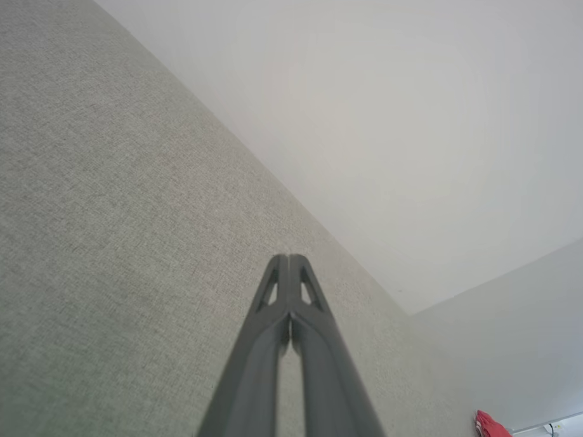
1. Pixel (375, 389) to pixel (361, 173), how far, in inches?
roughly 16.8 in
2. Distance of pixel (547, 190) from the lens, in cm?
roughly 62.3 cm
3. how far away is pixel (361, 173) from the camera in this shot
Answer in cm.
roughly 63.7 cm
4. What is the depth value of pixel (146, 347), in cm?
roughly 16.9 cm
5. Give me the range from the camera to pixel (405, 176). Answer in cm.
roughly 63.3 cm
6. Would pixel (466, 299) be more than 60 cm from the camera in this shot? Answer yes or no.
yes
